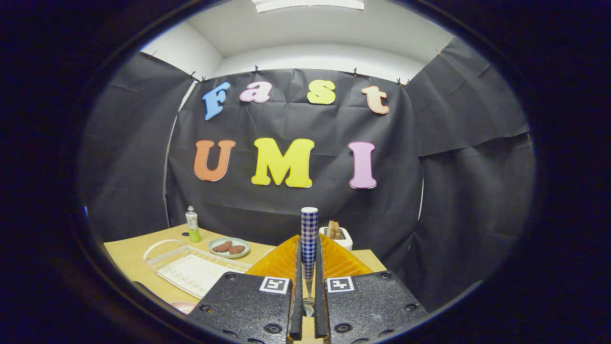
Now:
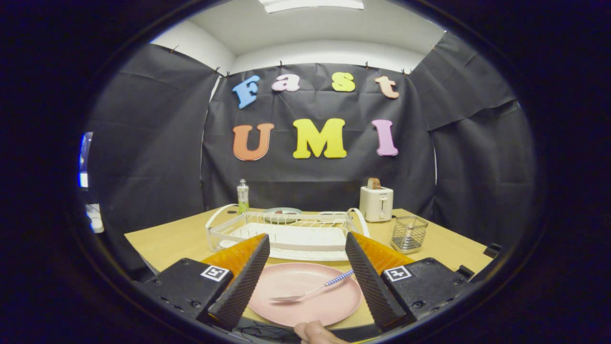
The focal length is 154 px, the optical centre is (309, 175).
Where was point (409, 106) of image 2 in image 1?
[399, 125]
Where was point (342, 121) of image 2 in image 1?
[311, 143]
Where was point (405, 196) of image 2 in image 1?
[378, 234]
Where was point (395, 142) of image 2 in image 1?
[374, 171]
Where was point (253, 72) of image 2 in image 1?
[226, 79]
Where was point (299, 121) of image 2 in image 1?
[261, 140]
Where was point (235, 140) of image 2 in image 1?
[196, 156]
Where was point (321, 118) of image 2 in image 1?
[287, 138]
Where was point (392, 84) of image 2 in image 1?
[382, 96]
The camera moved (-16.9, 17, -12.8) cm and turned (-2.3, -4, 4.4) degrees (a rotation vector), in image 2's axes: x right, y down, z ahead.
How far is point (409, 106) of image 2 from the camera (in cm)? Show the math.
Match in image 1: (399, 125)
Lens distortion: too large to triangulate
Depth by eye ≈ 92.1 cm
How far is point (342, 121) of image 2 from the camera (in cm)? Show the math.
Match in image 1: (311, 143)
Lens distortion: too large to triangulate
Depth by eye ≈ 97.2 cm
